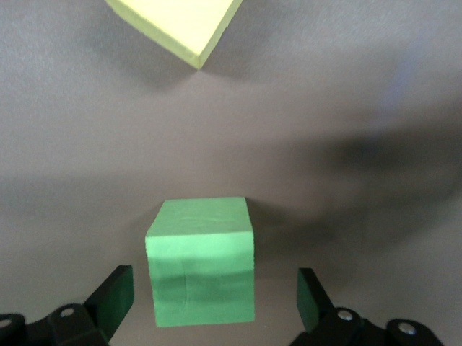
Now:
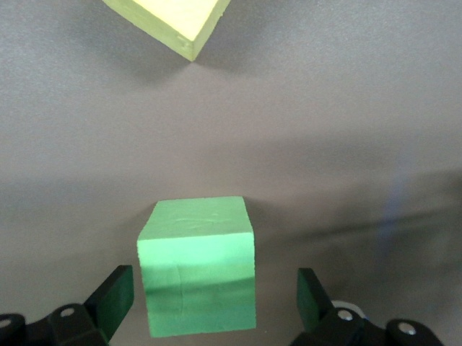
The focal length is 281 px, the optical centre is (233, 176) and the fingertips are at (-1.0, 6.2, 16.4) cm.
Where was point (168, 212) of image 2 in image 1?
[174, 211]
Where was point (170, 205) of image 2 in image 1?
[176, 204]
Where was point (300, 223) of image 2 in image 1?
[300, 223]
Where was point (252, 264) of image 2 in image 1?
[251, 262]
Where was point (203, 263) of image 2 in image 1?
[205, 260]
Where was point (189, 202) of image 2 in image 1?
[194, 201]
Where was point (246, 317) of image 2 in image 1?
[245, 311]
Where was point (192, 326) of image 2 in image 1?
[194, 317]
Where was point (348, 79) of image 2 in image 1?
[347, 87]
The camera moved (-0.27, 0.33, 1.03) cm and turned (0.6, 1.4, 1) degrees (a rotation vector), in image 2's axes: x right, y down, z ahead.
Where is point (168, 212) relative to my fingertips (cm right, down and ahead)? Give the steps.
Same point in image 1: (174, 211)
Lens distortion: small
Without the rotation = (174, 211) rotated by (-0.6, -1.4, -1) degrees = (167, 215)
Shift in y = 215 − 212 = 3 px, too small to triangulate
Depth ≈ 17.5 cm
Right of the camera = (x − centre x) × depth ÷ focal length = (168 − 233) × 17.5 ÷ 281 = -4.0 cm
Down from the camera = (y − centre y) × depth ÷ focal length = (212 − 176) × 17.5 ÷ 281 = 2.2 cm
From the fingertips = (right, down, depth) − fingertips = (-4.0, 2.2, 17.5) − (-1.0, 6.2, 16.4) = (-3.0, -4.0, 1.1) cm
Would closing now pinch that exact spot? no
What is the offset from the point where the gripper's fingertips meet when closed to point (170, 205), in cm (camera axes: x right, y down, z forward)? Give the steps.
Same point in image 1: (176, 204)
Lens distortion: small
Without the rotation = (176, 204) rotated by (-0.6, -1.4, -1) degrees = (169, 208)
Shift in y = 208 − 205 = 3 px, too small to triangulate
Depth ≈ 18.7 cm
Right of the camera = (x − centre x) × depth ÷ focal length = (170 − 233) × 18.7 ÷ 281 = -4.2 cm
Down from the camera = (y − centre y) × depth ÷ focal length = (205 − 176) × 18.7 ÷ 281 = 1.9 cm
From the fingertips = (right, down, depth) − fingertips = (-4.2, 1.9, 18.7) − (-1.0, 6.2, 16.4) = (-3.2, -4.3, 2.3) cm
Would closing now pinch that exact spot? no
